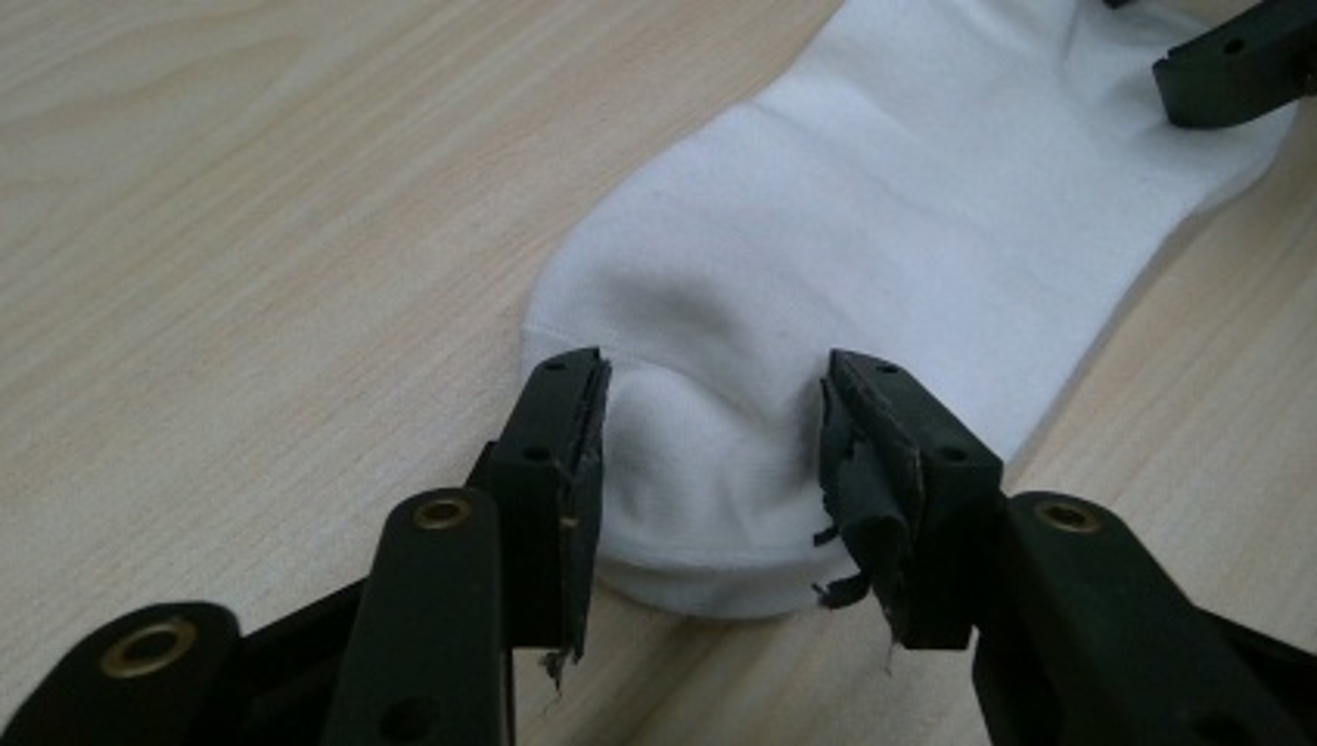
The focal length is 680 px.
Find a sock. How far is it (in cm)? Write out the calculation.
Pixel: (871, 219)
Opposite edges: (750, 100), (1024, 438)
Apparent size = sqrt((1024 - 750)^2 + (438 - 100)^2) = 435 px
True size: about 8.5 cm
Depth = focal length * true size / apparent size = 680 * 8.5 / 435 = 13.3 cm
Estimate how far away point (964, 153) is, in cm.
13.9
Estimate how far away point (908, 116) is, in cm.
14.2
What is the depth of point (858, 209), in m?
0.13
